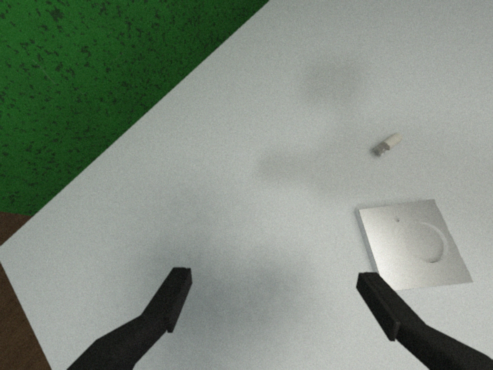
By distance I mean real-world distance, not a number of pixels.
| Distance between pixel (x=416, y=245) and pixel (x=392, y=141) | 4.8 inches |
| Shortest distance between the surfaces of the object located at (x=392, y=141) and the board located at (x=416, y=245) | 2.4 inches |
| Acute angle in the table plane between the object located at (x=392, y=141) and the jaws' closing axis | 36° |
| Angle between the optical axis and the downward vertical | 21° |
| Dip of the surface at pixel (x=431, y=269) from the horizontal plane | 0° |
